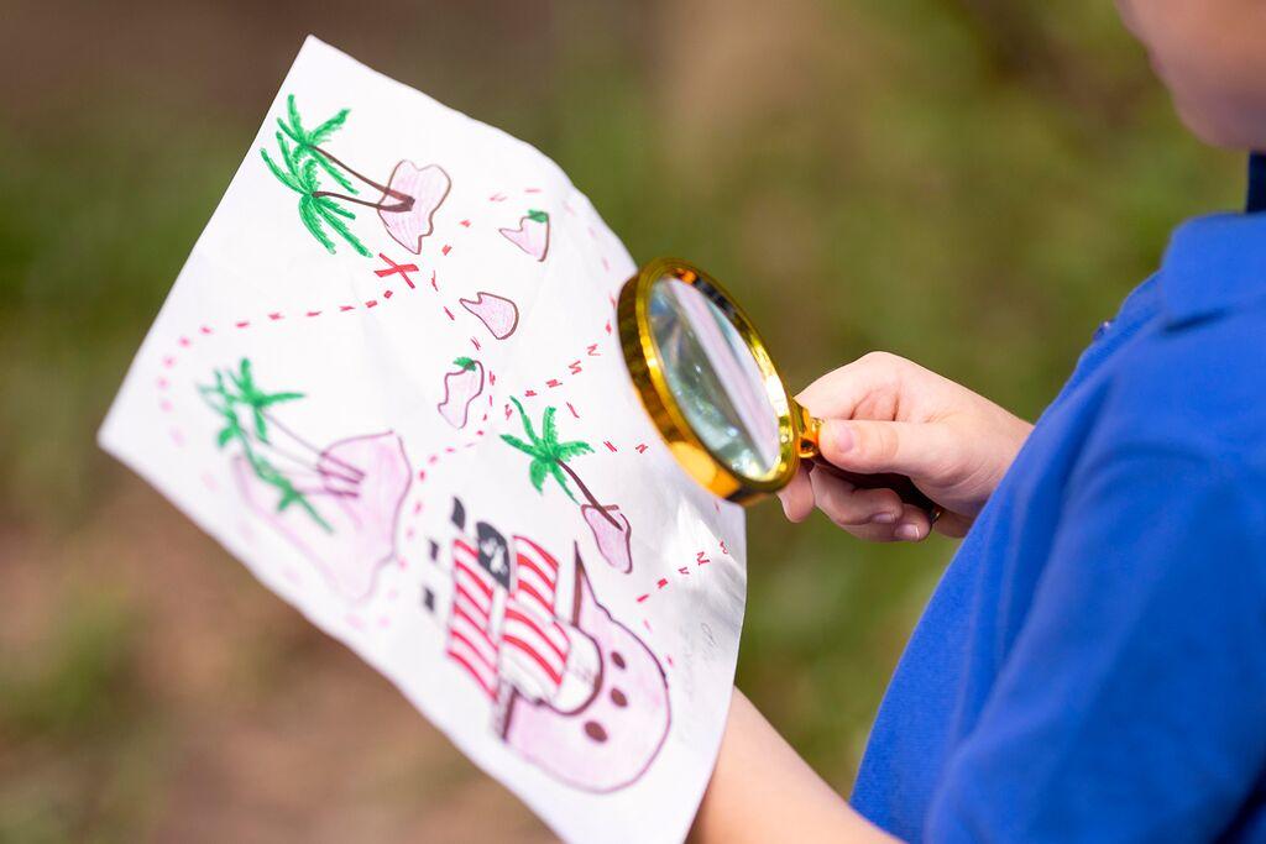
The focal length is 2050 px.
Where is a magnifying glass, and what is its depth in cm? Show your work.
Location: (721, 389)
Edge pixels: (624, 286), (934, 519)
Size in pixels = √((934 − 624)² + (519 − 286)²) = 388 px
Actual size ≈ 14.5 cm
Depth = focal length × actual size / size in pixels = 2050 × 14.5 / 388 = 76.6 cm
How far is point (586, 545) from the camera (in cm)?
75.5
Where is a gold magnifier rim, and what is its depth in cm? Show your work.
Location: (668, 403)
Edge pixels: (639, 271), (767, 493)
Size in pixels = √((767 − 639)² + (493 − 271)²) = 256 px
Actual size ≈ 9.3 cm
Depth = focal length × actual size / size in pixels = 2050 × 9.3 / 256 = 74.5 cm
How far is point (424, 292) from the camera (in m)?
0.770
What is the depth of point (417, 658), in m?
0.662
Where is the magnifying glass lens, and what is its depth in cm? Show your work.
Location: (716, 379)
Edge pixels: (660, 278), (767, 476)
Size in pixels = √((767 − 660)² + (476 − 278)²) = 225 px
Actual size ≈ 8.5 cm
Depth = focal length × actual size / size in pixels = 2050 × 8.5 / 225 = 77.4 cm
